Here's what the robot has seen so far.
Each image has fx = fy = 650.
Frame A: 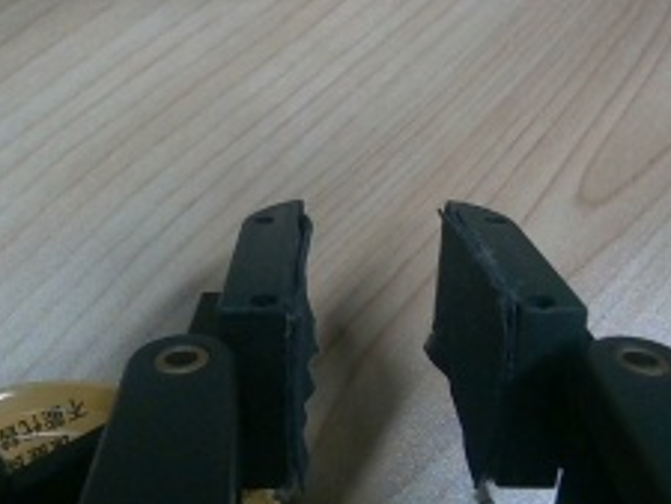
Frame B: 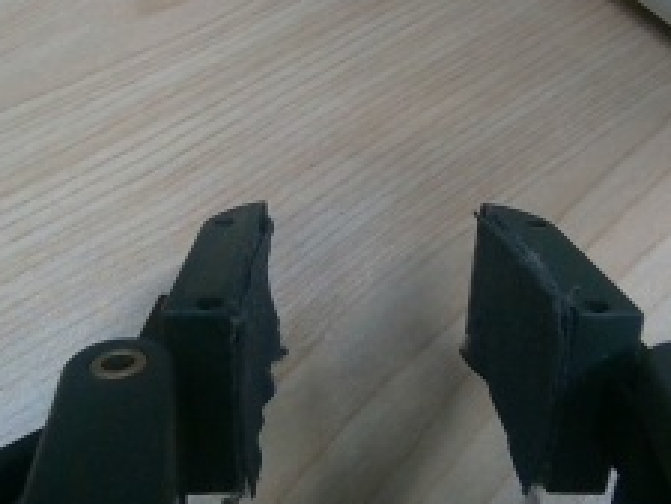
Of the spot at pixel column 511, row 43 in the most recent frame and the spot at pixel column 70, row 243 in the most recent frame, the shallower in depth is the spot at pixel column 70, row 243 in the most recent frame.
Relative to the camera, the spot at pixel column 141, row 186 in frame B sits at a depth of 13.2 cm.
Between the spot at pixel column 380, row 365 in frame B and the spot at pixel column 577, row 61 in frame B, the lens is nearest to the spot at pixel column 380, row 365 in frame B.
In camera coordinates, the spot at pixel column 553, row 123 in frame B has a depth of 13.9 cm.
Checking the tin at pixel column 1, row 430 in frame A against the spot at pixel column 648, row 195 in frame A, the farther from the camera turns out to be the spot at pixel column 648, row 195 in frame A.
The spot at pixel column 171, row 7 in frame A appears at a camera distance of 14.9 cm.
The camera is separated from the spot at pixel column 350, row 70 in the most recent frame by 14.6 cm.
